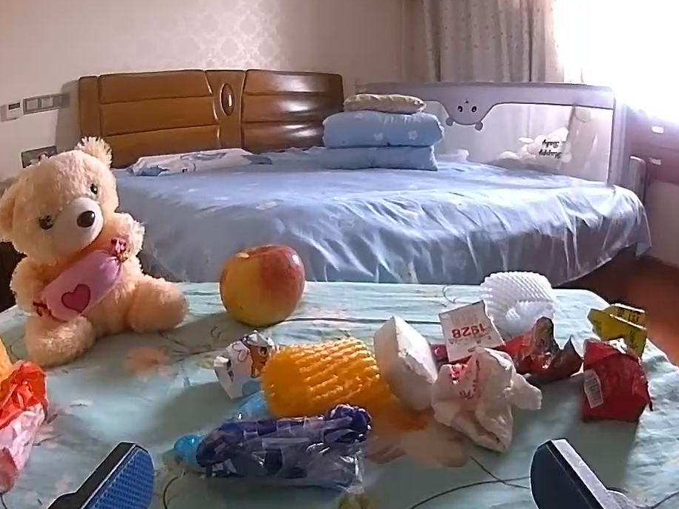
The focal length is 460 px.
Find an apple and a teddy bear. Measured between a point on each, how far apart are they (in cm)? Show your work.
Apple: at (262, 286), depth: about 46.3 cm
Teddy bear: at (79, 248), depth: about 38.6 cm
Gap in the image plane: about 17.3 cm
Depth gap = 46.3 - 38.6 = 7.7 cm
Distance = sqrt(gap in the image plane^2 + depth gap^2) = sqrt(17.3^2 + 7.7^2) = 18.9 cm
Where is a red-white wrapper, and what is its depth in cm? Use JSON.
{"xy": [4, 435], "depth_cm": 24.6}
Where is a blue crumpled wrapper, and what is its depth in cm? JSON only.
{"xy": [280, 456], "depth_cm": 24.7}
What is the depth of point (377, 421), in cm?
33.2
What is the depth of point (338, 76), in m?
2.943
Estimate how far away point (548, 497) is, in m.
0.096
